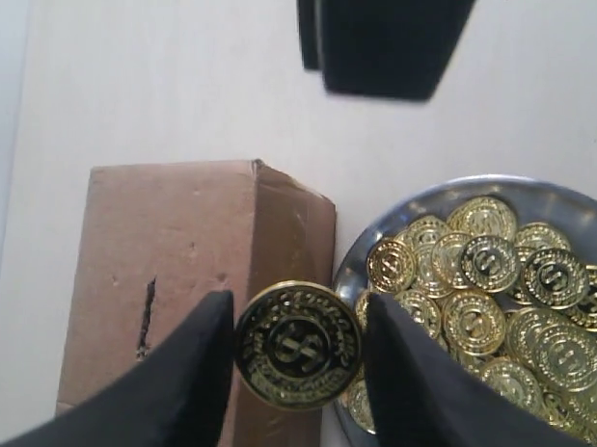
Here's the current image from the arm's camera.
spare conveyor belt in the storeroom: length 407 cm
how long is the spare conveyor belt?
407 cm
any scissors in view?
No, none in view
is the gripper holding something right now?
Yes, it is
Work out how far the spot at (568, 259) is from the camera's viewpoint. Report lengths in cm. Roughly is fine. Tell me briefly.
Looks like 27 centimeters.
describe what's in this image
A gripper holds a round gold coin-like piece with a dollar sign above a pale surface, beside a brown block with a slot and a metal dish of similar pieces.
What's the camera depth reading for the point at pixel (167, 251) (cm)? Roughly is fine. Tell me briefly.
28 centimeters or so.
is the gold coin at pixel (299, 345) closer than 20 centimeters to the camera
yes
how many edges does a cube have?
12 edges
